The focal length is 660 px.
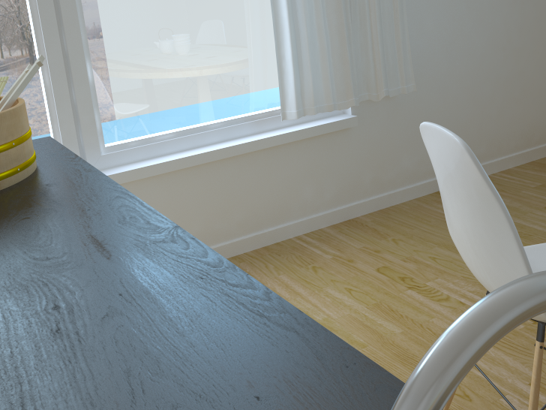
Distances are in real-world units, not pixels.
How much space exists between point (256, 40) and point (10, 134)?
6.67 feet

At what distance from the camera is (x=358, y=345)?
238cm

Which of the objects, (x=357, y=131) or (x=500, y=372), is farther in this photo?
(x=357, y=131)

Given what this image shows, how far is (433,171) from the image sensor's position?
3.75m

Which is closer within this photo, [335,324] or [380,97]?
[335,324]

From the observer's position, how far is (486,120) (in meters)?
3.87

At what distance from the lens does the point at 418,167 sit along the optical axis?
3.69 metres

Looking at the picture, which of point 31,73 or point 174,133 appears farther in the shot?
point 174,133

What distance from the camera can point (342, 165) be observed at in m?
3.41

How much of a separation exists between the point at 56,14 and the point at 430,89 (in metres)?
2.00

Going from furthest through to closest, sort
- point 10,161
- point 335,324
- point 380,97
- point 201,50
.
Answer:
point 380,97
point 201,50
point 335,324
point 10,161

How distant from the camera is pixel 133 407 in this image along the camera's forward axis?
550 millimetres

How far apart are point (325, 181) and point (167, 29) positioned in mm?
1112

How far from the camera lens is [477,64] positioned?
3.73m

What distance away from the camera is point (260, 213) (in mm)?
3229

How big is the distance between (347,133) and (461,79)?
2.65 feet

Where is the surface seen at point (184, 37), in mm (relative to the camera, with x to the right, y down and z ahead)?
(-394, -750, 2904)

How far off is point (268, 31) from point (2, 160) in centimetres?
212

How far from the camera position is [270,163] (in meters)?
3.19

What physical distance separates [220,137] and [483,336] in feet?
9.51

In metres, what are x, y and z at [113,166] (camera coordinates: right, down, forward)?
(-0.69, -0.17, 2.85)

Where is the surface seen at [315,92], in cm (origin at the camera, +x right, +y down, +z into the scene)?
(20, -52, 307)

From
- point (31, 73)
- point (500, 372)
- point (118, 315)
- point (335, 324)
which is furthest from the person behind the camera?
point (335, 324)
